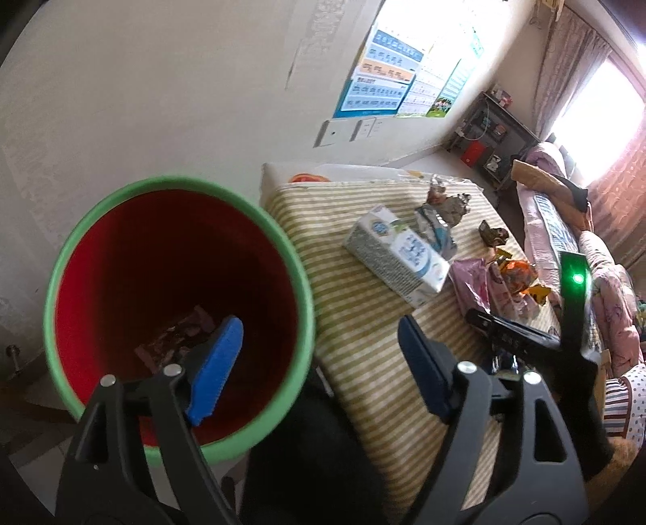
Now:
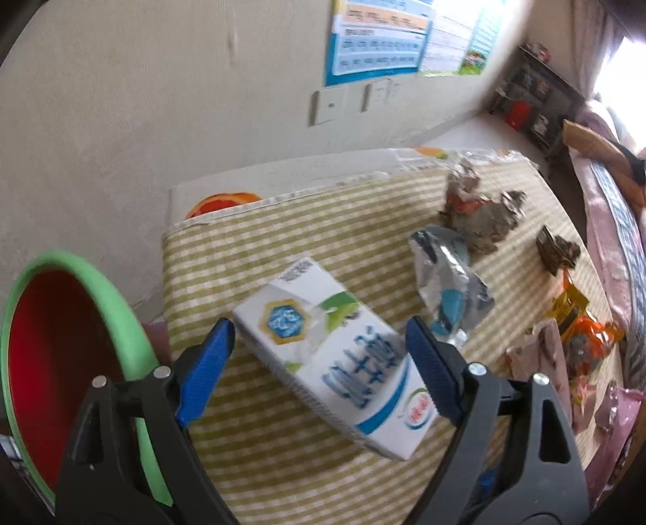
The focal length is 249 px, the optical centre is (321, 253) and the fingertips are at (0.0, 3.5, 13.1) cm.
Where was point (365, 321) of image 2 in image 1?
[409, 232]
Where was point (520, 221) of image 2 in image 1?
[468, 211]
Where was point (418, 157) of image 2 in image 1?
[407, 175]
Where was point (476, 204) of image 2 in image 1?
[445, 198]
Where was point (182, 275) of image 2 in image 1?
[299, 211]
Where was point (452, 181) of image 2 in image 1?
[431, 186]
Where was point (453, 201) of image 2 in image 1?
[431, 197]
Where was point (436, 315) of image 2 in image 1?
[434, 239]
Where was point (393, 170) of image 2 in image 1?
[396, 180]
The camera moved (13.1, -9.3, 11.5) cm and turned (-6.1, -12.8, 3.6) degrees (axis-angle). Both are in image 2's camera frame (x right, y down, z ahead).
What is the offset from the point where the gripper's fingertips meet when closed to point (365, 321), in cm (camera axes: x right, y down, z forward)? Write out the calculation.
Same point in image 1: (409, 232)
Lens distortion: small
Without the rotation = (409, 232) rotated by (6.1, 12.8, -3.6) degrees = (478, 193)
Shift in y = 193 − 321 = -128 px
Pixels from centre = 193 − 253 = -60 px
Depth = (focal length × move down − pixels from centre × move ahead) ÷ shift = (249 × (-9.3) − (-60) × 11.5) ÷ (-128) = (-2315.7 − (-690)) ÷ (-128) = -1625.7 ÷ (-128) = 12.7 cm
Right of the camera = (x − centre x) × depth ÷ focal length = (365 − 321) × 12.7 ÷ 249 = 2.2 cm
Down from the camera = (y − centre y) × depth ÷ focal length = (321 − 253) × 12.7 ÷ 249 = 3.5 cm
From the fingertips = (right, down, depth) − fingertips = (2.2, 3.5, 12.7) − (0.0, 3.5, 13.1) = (2.2, 0.0, -0.4) cm
Between the fingers? maybe
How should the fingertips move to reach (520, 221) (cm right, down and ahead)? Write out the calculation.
Same point in image 1: (468, 211)
Lens distortion: too large to triangulate
Estimated depth ≈ 16.0 cm
Right of the camera ≈ 17.0 cm
Down from the camera ≈ -2.7 cm
From the fingertips = (right, down, depth) − fingertips = (17.0, -2.7, 16.0) − (0.0, 3.5, 13.1) = (17.0, -6.2, 2.9) cm
Between the fingers? no
